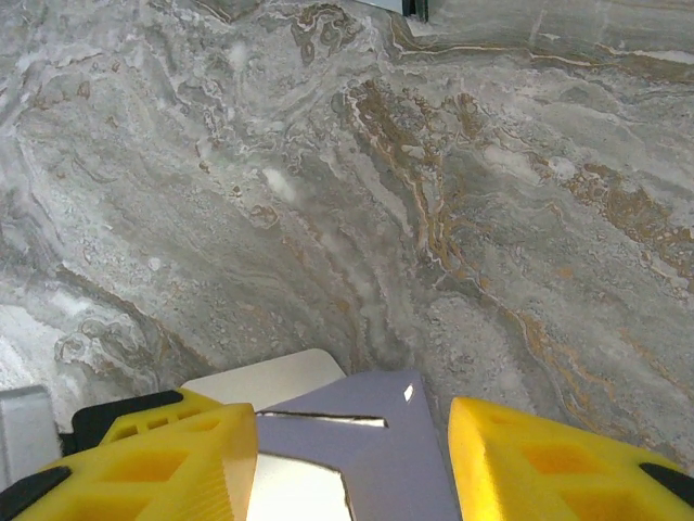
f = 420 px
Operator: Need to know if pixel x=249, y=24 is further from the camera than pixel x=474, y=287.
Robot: yes
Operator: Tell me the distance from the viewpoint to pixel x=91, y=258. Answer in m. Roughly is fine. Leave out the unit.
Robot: 0.33
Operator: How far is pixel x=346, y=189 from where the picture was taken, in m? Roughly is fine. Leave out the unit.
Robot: 0.29
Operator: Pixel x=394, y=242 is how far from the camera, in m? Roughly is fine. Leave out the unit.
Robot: 0.28
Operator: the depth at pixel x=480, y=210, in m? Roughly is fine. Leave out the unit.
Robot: 0.27
